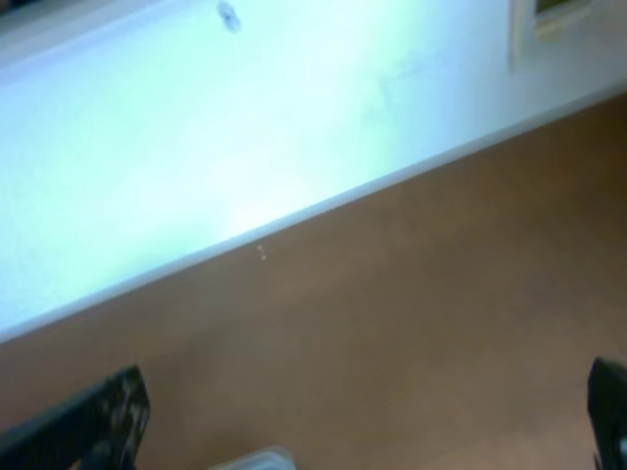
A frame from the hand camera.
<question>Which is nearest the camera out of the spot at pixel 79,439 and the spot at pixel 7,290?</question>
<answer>The spot at pixel 79,439.</answer>
